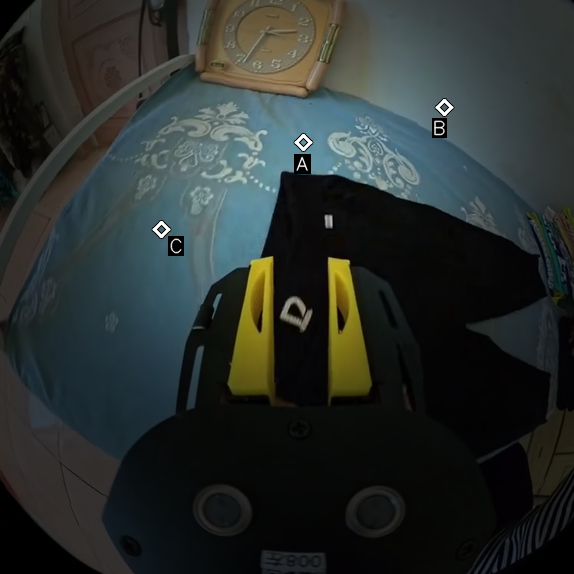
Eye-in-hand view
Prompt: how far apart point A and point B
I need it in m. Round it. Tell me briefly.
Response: That's roughly 0.62 meters.

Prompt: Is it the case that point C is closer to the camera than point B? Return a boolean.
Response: true

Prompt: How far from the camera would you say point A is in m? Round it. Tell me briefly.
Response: Looks like 0.40 meters.

